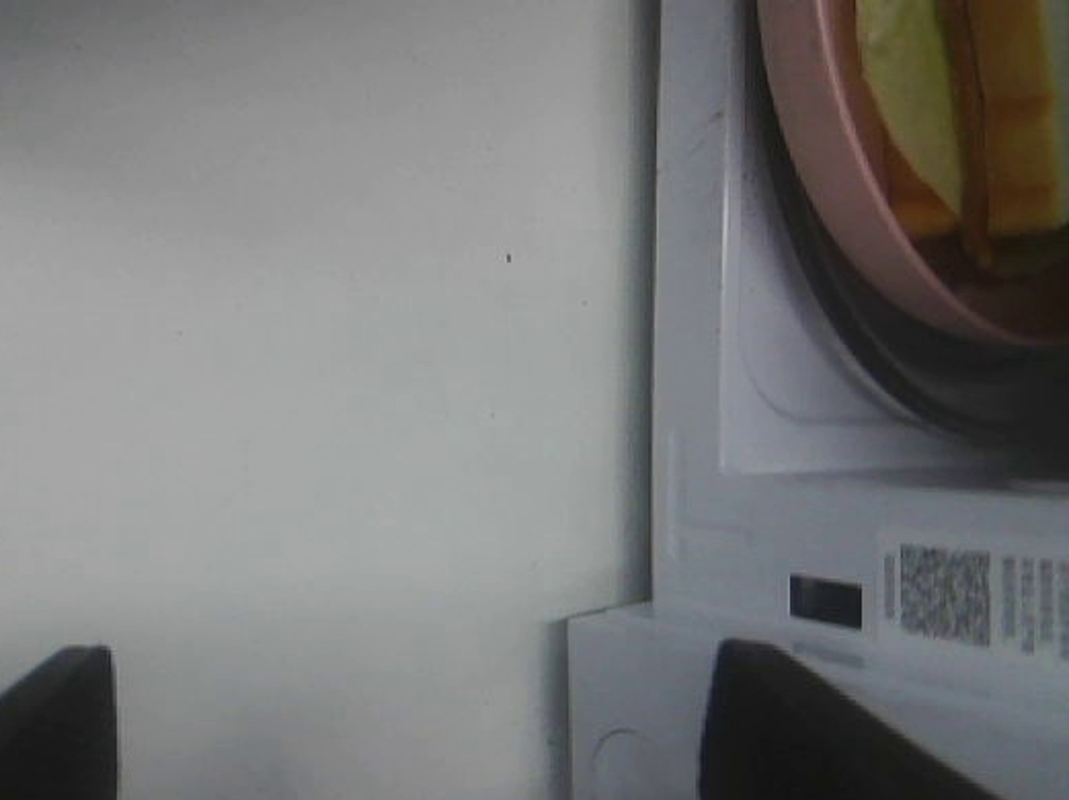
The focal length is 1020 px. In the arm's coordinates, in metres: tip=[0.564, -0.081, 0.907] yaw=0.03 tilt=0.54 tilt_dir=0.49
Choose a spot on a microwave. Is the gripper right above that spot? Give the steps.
Microwave: pixel (860, 524)
Going straight down, the gripper lands at: (97, 495)
Error right in the image ~ 0.140 m
Error up in the image ~ 0.002 m
Image right, in the arm's axes = (cos(yaw), sin(yaw)) = (cos(0.03), sin(0.03)) = (1.000, 0.030)
Image up, in the arm's axes = (-sin(yaw), cos(yaw)) = (-0.030, 1.000)
Move = error right * image right + error up * image up = 0.140 * (1.000, 0.030) + 0.002 * (-0.030, 1.000) = (0.140, 0.006) m
Target = tip + move = (0.564, -0.081) + (0.140, 0.006) = (0.704, -0.075) m
Length of the move = sqrt(0.140**2 + 0.006**2) = 0.140 m
Lined up (within 0.02 m)? 0.140 >= 0.02, so no
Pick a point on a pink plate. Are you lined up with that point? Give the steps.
Pink plate: pixel (811, 50)
Going straight down, the gripper lands at: (97, 495)
Error right in the image ~ 0.181 m
Error up in the image ~ 0.119 m
Image right, in the arm's axes = (cos(yaw), sin(yaw)) = (cos(0.03), sin(0.03)) = (1.000, 0.030)
Image up, in the arm's axes = (-sin(yaw), cos(yaw)) = (-0.030, 1.000)
Move = error right * image right + error up * image up = 0.181 * (1.000, 0.030) + 0.119 * (-0.030, 1.000) = (0.177, 0.124) m
Target = tip + move = (0.564, -0.081) + (0.177, 0.124) = (0.741, 0.043) m
Length of the move = sqrt(0.177**2 + 0.124**2) = 0.216 m
Lined up (within 0.02 m)? 0.216 >= 0.02, so no
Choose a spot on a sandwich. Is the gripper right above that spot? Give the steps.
Sandwich: pixel (967, 76)
Going straight down, the gripper lands at: (97, 495)
Error right in the image ~ 0.243 m
Error up in the image ~ 0.118 m
Image right, in the arm's axes = (cos(yaw), sin(yaw)) = (cos(0.03), sin(0.03)) = (1.000, 0.030)
Image up, in the arm's axes = (-sin(yaw), cos(yaw)) = (-0.030, 1.000)
Move = error right * image right + error up * image up = 0.243 * (1.000, 0.030) + 0.118 * (-0.030, 1.000) = (0.239, 0.125) m
Target = tip + move = (0.564, -0.081) + (0.239, 0.125) = (0.803, 0.044) m
Length of the move = sqrt(0.239**2 + 0.125**2) = 0.270 m
Lined up (within 0.02 m)? 0.270 >= 0.02, so no
